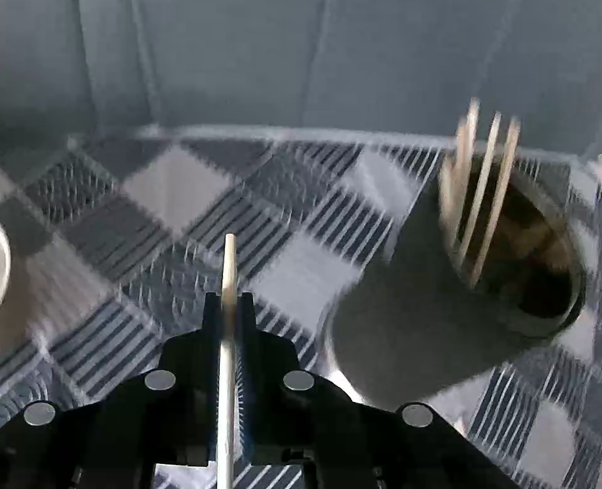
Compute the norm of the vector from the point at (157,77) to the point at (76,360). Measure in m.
About 0.250 m
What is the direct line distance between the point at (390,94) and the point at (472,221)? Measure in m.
About 0.225 m
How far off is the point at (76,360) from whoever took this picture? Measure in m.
About 0.233 m
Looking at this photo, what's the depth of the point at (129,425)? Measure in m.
About 0.062 m
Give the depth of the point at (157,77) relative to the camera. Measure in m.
About 0.305 m
